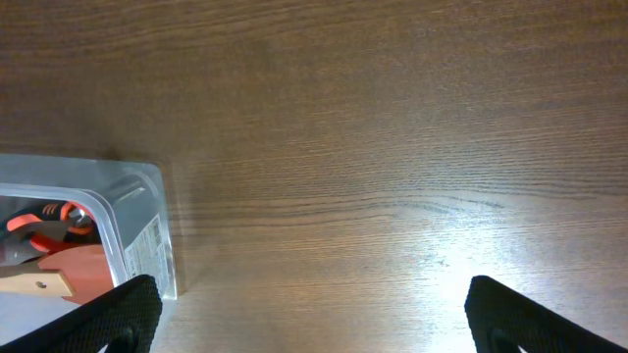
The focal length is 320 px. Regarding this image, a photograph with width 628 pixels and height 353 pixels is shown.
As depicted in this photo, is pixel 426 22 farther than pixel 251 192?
No

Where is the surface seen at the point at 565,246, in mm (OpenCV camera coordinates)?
(243, 68, 300)

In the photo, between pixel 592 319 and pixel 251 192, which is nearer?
pixel 251 192

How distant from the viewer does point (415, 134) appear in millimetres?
273

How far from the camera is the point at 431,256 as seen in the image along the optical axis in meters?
0.312

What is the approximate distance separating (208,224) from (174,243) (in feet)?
0.150

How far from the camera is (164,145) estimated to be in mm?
289

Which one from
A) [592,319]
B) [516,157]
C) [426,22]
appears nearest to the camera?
[426,22]

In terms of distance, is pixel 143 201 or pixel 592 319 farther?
pixel 592 319

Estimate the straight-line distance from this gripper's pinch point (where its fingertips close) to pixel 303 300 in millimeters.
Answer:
264

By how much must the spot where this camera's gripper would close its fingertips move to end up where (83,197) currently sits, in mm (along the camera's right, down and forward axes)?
(-143, -21, 104)

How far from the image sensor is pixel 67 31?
0.855 ft

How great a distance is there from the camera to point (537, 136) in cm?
26.7

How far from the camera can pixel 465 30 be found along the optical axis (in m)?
0.244

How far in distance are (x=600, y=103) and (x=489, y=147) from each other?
9.0 cm

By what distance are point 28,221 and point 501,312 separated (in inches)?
15.29

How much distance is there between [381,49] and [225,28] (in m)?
0.125

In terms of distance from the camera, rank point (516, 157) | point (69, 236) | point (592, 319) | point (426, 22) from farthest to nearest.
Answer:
point (592, 319) > point (69, 236) > point (516, 157) > point (426, 22)

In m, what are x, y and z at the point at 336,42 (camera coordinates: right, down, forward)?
(0.020, -0.105, 0.252)

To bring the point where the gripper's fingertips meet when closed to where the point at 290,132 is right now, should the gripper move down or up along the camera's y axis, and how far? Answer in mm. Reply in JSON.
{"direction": "up", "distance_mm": 72}

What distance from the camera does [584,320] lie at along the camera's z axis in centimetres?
32.7

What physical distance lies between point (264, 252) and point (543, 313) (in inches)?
10.84

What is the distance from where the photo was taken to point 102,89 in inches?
10.84

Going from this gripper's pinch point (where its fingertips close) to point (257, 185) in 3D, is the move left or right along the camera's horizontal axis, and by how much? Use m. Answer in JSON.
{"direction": "left", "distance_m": 0.050}

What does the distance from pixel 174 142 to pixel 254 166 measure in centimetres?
7.6

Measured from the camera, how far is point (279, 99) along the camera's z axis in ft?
0.885

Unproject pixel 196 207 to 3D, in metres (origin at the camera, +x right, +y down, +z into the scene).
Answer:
(-0.111, 0.031, 0.309)
